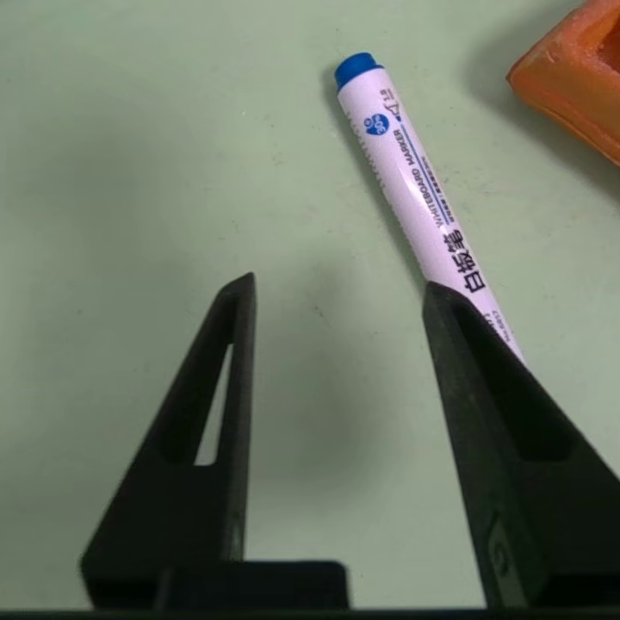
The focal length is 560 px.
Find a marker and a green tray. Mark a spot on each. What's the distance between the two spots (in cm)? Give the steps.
Marker: pixel (373, 106), depth ≈ 16.1 cm
Green tray: pixel (51, 160), depth ≈ 18.8 cm
Offset across the image ≈ 10.6 cm
Depth offset = 18.8 - 16.1 = 2.7 cm
Straight-line distance = sqrt(offset across the image^2 + depth offset^2) = sqrt(10.6^2 + 2.7^2) = 10.9 cm
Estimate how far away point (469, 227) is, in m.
0.173
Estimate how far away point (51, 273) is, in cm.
18.8
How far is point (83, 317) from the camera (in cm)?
18.7
